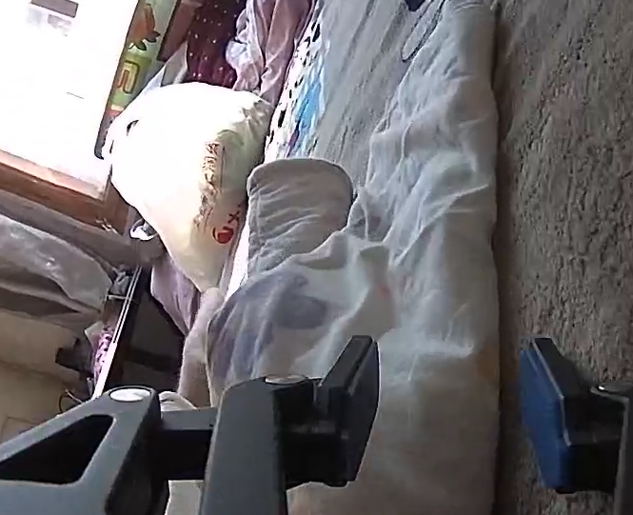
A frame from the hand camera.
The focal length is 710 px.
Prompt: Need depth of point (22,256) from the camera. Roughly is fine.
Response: About 2.07m.

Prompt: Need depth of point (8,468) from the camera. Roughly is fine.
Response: About 0.08m.

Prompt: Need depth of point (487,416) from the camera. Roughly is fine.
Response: About 0.15m.

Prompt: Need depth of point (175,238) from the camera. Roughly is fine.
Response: About 1.41m.

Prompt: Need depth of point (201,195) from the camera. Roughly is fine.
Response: About 1.30m.

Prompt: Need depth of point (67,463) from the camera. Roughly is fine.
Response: About 0.08m.

